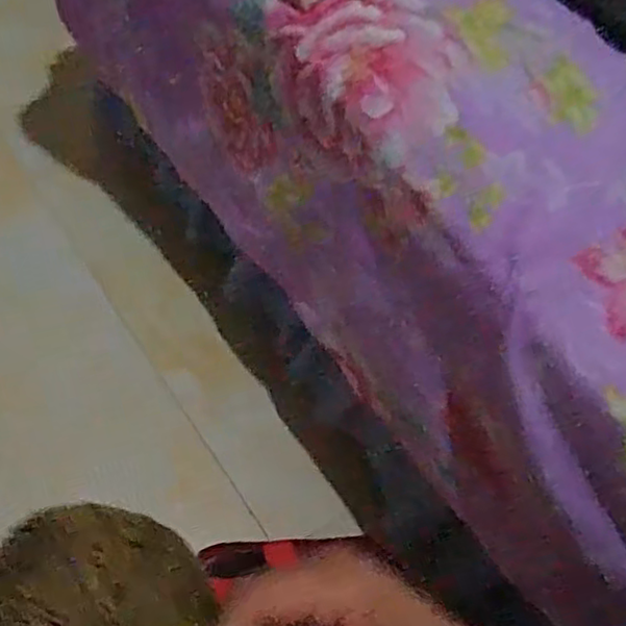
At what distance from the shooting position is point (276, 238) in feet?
2.35

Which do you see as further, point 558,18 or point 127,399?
point 127,399

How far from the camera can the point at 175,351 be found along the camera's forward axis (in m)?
0.86

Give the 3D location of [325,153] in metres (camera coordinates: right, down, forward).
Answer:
(0.006, -0.131, 0.618)

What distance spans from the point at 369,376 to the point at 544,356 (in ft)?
0.65

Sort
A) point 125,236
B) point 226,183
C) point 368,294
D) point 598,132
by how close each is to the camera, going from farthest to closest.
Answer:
1. point 125,236
2. point 226,183
3. point 368,294
4. point 598,132

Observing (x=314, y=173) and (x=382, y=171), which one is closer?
(x=382, y=171)

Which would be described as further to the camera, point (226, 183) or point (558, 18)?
point (226, 183)

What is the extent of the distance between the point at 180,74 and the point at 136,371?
340mm

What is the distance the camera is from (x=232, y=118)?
70.2 cm

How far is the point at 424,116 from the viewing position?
565 mm

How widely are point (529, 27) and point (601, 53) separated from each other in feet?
0.19

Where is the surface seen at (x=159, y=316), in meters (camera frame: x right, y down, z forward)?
(-0.203, 0.007, 0.879)

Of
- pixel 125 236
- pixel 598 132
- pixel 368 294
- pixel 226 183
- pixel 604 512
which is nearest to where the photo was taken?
pixel 604 512

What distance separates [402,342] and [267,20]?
293 mm

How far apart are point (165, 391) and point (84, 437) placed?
0.12 meters

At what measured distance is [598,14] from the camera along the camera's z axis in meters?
0.64

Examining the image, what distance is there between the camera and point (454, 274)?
544mm

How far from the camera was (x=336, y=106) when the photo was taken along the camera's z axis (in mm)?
588

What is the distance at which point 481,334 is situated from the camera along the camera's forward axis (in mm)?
538

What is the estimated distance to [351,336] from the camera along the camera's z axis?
2.217 feet

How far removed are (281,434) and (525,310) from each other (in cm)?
40.2

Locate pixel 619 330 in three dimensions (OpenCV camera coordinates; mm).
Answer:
(204, 17, 498)
